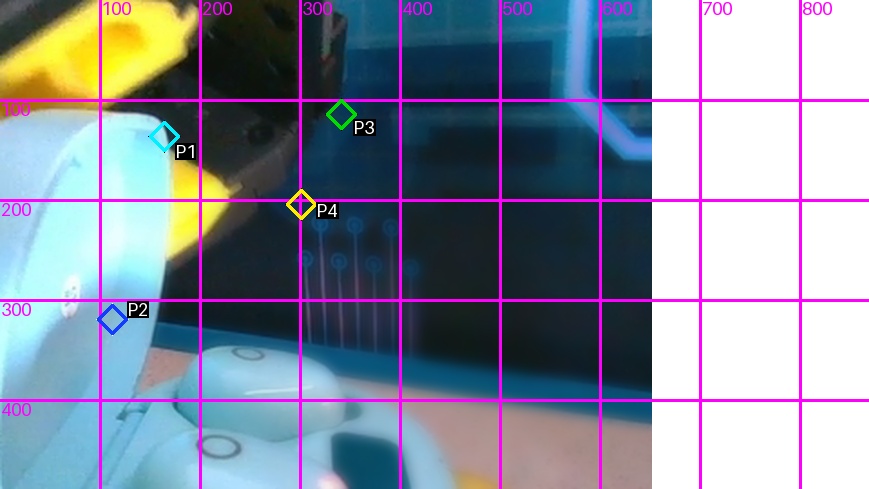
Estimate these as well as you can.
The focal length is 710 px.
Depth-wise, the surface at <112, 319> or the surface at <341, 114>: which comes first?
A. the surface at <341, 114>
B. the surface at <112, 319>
B

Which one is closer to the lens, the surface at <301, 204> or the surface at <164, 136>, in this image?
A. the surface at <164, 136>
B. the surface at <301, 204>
A

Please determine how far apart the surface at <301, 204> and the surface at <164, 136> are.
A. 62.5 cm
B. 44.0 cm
A

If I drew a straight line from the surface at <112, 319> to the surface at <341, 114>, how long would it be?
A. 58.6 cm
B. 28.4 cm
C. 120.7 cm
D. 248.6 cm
A

